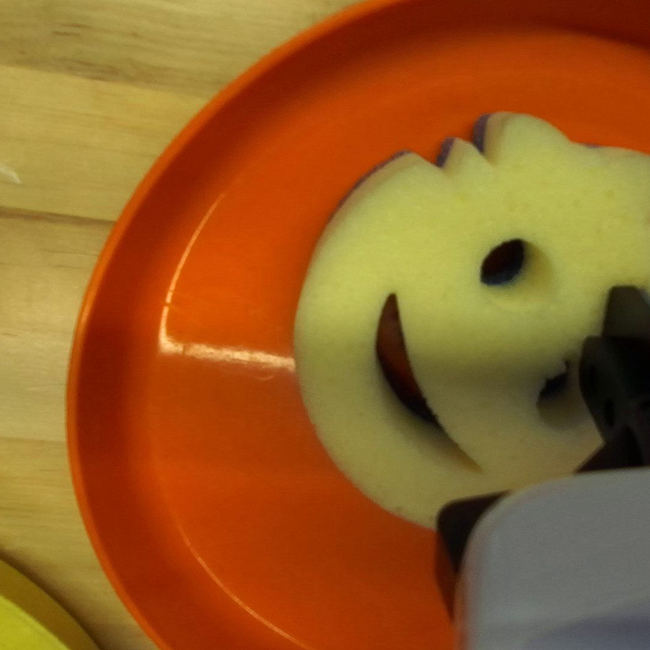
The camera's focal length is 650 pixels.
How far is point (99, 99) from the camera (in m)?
0.167
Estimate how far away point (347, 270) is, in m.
0.158
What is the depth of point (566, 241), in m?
0.153
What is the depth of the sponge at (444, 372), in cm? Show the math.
Actual span: about 10.3 cm
Endpoints: (377, 503), (565, 136)
Apparent span = sqrt((565 - 377)^2 + (503 - 136)^2) = 412 px
Depth = focal length * actual span / apparent span = 650 * 10.3 / 412 = 16.3 cm
